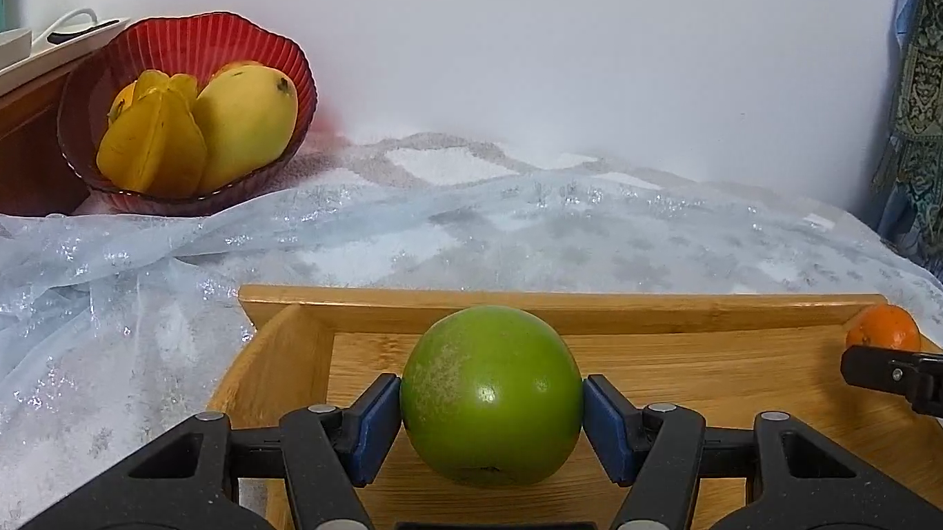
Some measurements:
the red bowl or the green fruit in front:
the green fruit
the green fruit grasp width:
0.049 m
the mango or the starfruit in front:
the starfruit
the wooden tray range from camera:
0.240 m
